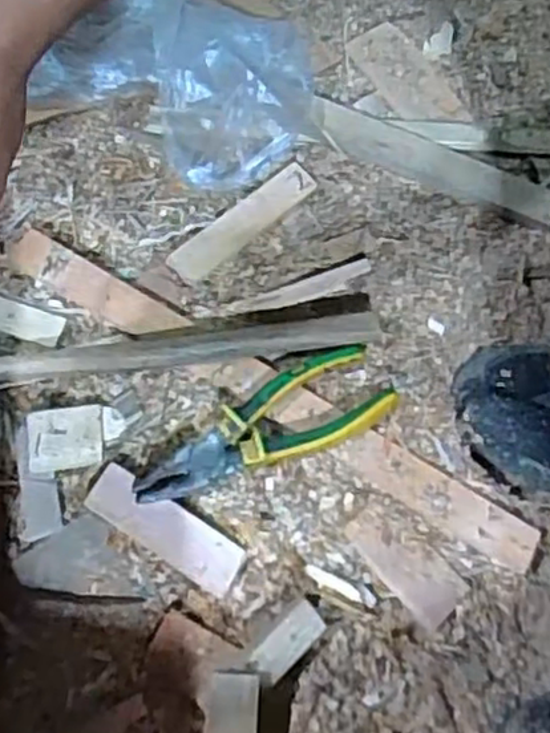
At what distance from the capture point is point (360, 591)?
50.1 centimetres

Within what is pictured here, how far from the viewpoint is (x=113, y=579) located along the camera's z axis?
500mm

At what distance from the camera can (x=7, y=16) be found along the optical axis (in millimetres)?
260

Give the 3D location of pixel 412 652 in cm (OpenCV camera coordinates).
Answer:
(7.8, 16.0, 49.6)

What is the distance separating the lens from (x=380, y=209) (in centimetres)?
61.1

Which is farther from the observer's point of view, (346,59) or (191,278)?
(346,59)

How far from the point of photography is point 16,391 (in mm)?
541

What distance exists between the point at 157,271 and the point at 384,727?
0.314 metres

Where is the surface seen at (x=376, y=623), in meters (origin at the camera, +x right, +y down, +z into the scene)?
(0.058, 0.145, 0.497)

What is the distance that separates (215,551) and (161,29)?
0.395 m

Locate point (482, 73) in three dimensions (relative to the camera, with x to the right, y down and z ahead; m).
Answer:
(0.185, -0.259, 0.672)

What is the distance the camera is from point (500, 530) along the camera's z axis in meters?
0.523

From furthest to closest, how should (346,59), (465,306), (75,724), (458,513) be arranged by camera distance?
(346,59) → (465,306) → (458,513) → (75,724)

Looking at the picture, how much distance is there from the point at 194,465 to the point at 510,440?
0.213 metres

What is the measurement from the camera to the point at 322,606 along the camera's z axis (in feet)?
1.612

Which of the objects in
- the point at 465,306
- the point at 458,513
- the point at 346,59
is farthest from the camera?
the point at 346,59

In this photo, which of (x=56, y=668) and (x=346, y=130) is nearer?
(x=56, y=668)

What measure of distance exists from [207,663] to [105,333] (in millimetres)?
218

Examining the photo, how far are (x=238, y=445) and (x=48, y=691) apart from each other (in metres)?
0.172

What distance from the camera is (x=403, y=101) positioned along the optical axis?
651mm

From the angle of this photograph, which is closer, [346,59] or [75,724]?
[75,724]

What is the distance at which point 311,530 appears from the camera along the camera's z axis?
513mm

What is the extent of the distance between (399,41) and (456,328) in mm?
271
